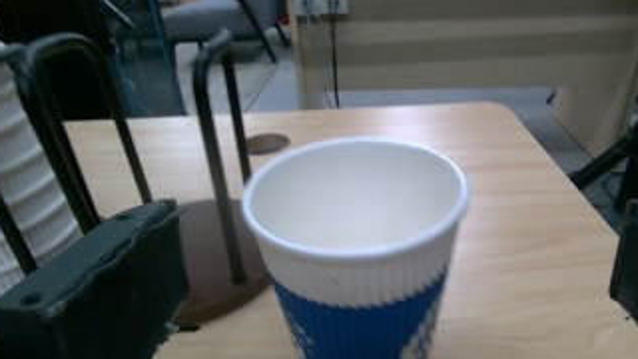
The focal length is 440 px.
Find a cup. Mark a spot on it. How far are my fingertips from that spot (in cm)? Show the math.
Where the fingertips would meet: pixel (396, 214), depth ≈ 11.2 cm
Cup: pixel (359, 270), depth ≈ 12.7 cm
Ahead = object depth − fingertip depth = 12.7 − 11.2 = 1.5 cm
Right of the fingertips ≈ -0.9 cm
Down from the fingertips ≈ 1.7 cm
Distance = √(ahead² + right² + down²) = √(1.5² + (-0.9)² + 1.7²) = 2.4 cm
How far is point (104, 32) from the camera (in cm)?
140.4
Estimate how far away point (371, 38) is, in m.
1.47
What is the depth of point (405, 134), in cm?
41.4
